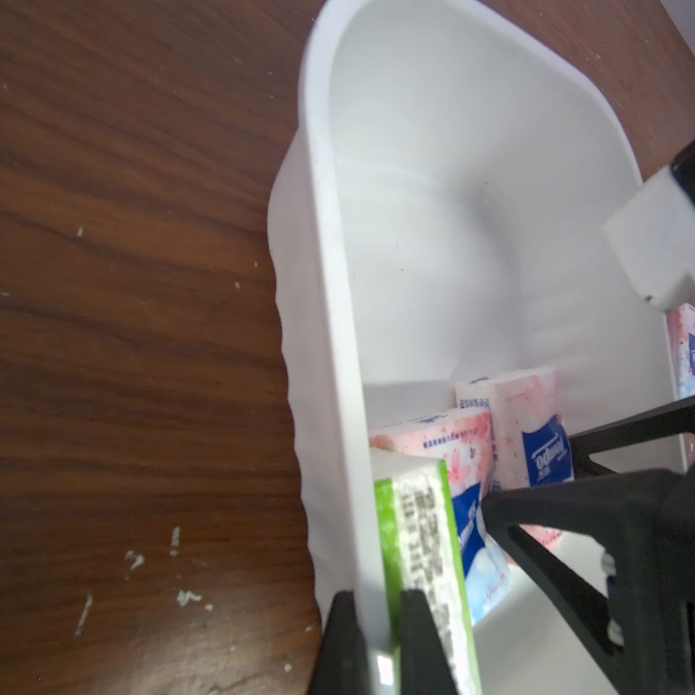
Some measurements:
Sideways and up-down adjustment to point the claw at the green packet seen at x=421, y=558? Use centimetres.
0.7 centimetres right, 0.3 centimetres up.
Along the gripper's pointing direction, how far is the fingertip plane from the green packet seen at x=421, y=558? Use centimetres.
About 0.7 centimetres.
